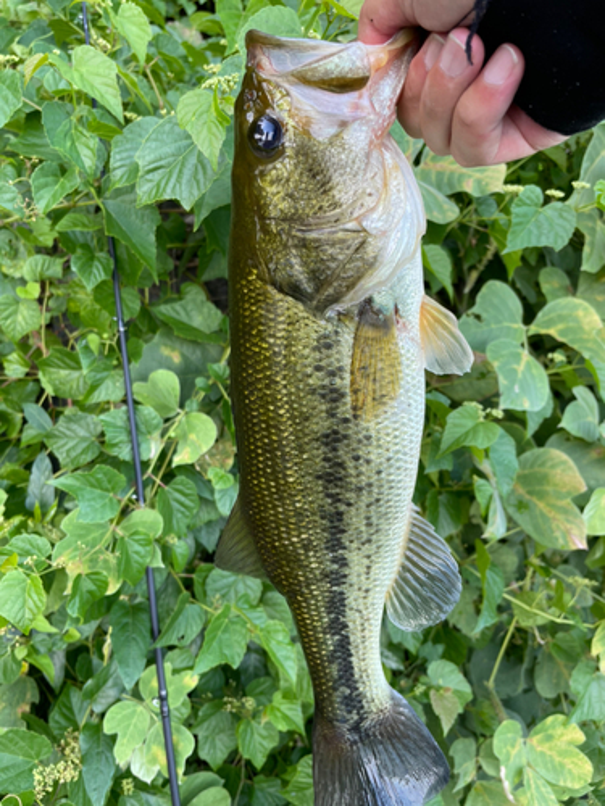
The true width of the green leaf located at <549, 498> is 5.2 centimeters.
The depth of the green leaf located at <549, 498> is 41.2 centimeters.
